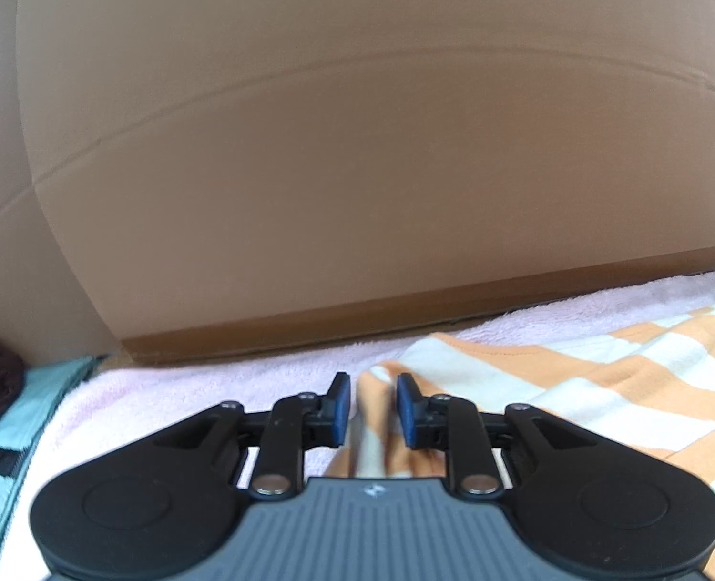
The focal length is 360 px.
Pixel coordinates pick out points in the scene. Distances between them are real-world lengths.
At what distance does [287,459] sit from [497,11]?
0.652ft

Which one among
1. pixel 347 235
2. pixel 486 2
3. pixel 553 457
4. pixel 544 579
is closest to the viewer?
pixel 544 579

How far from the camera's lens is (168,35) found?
0.421ft

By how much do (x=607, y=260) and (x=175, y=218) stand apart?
11.01 inches

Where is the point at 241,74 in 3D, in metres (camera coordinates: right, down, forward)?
(-0.058, -0.105, 0.144)

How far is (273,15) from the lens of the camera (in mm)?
128

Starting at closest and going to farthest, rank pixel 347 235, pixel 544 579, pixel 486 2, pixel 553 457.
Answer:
1. pixel 544 579
2. pixel 553 457
3. pixel 486 2
4. pixel 347 235

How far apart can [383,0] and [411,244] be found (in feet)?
0.43

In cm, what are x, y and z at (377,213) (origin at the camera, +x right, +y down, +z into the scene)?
(1.0, -4.1, 18.6)

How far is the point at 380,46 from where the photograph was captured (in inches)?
5.44

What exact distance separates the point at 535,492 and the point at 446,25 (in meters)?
0.18

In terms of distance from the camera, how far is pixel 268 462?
6.9cm

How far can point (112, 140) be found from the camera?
157 millimetres

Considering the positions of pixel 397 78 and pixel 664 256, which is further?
pixel 664 256

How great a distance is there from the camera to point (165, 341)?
23.9cm

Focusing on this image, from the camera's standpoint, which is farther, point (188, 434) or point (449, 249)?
point (449, 249)

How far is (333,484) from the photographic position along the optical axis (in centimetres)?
6.1

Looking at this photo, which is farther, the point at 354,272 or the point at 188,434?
the point at 354,272

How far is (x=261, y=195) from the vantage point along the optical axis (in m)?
0.18

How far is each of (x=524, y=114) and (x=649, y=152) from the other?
0.10 metres

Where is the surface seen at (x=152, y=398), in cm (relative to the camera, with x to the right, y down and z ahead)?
(-13.8, 7.1, 20.3)

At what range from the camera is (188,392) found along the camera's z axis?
0.671ft

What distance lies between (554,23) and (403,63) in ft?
0.28
